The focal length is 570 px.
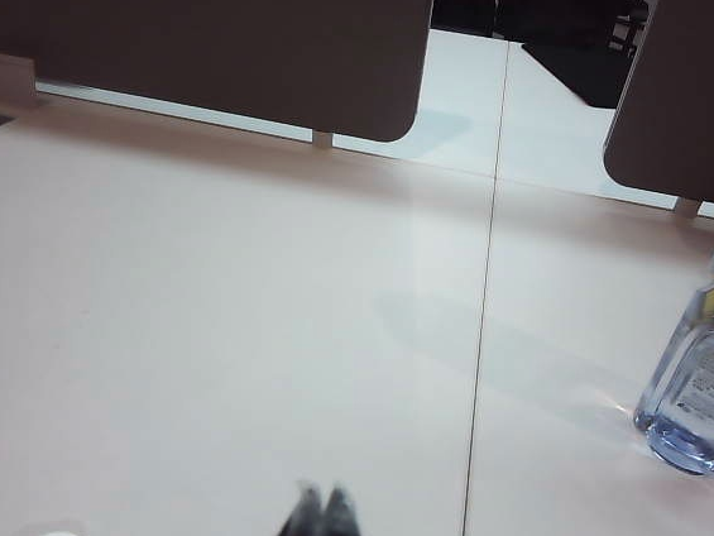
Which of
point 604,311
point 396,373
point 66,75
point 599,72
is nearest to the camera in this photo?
point 396,373

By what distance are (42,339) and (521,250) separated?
0.377m

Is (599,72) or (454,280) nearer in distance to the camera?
(454,280)

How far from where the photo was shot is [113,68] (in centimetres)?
65.0

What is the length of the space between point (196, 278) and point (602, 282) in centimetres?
33.0

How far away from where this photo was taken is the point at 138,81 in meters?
0.651

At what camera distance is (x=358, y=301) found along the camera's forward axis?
42.7 cm

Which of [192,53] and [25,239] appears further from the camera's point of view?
[192,53]

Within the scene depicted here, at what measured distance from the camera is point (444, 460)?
314mm

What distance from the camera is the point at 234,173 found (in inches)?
22.83

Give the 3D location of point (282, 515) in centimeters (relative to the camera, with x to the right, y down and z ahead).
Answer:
(-3.6, 12.0, 28.0)

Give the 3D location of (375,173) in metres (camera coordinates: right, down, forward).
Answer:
(0.020, -0.101, 0.616)

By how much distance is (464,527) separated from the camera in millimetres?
282

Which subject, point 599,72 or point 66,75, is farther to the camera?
point 599,72

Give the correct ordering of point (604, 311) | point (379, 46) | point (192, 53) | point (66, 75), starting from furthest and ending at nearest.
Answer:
point (66, 75), point (192, 53), point (379, 46), point (604, 311)

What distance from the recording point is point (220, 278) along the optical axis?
1.427ft

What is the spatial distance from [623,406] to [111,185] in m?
0.461

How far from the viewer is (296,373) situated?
0.360 m

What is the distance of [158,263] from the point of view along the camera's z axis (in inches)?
17.45

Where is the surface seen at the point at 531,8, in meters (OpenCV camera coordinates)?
(0.825, -1.228, 2.718)

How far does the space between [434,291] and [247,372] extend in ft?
0.533

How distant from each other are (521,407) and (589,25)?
2866 millimetres

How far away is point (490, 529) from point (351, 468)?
77mm
